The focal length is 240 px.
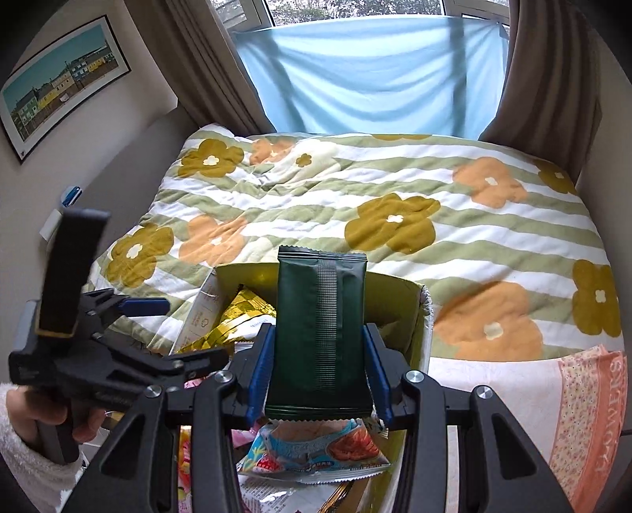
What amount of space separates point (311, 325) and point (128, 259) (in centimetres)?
83.7

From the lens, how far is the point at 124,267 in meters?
0.63

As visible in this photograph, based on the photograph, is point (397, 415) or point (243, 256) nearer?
point (397, 415)

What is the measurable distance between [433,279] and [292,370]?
452 mm

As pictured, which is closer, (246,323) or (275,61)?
(246,323)

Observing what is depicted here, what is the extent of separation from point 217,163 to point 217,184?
126 millimetres

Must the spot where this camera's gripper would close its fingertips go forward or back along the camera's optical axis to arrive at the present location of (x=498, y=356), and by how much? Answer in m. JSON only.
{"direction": "forward", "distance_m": 0.224}

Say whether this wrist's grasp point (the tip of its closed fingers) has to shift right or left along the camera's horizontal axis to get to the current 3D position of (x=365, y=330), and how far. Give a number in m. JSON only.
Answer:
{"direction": "right", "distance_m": 0.023}

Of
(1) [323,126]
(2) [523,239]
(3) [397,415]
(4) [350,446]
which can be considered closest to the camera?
(3) [397,415]

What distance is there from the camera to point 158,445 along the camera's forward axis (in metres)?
0.04

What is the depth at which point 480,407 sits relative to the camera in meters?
0.06

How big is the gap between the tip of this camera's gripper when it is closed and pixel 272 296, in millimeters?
141

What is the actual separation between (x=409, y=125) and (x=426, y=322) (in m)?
1.16

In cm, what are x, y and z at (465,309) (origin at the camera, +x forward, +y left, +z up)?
(43.6, -31.6, -8.7)

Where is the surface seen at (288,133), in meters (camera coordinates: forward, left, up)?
(1.034, 0.128, 0.648)

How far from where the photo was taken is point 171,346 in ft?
1.81

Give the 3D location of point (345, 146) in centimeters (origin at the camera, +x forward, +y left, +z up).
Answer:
(82.6, -11.3, 45.9)

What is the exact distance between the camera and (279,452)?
0.13m

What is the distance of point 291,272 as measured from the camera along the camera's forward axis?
124 mm

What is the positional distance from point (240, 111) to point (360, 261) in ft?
4.08

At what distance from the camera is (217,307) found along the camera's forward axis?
0.27 m

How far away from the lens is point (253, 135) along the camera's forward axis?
3.466 feet

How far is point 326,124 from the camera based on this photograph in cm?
111.0

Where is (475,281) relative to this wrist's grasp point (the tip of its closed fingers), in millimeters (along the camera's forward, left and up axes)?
(315, -346, 9)

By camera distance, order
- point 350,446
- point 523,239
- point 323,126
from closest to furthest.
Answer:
1. point 350,446
2. point 523,239
3. point 323,126

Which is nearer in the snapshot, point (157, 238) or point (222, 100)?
point (157, 238)

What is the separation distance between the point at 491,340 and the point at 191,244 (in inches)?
34.07
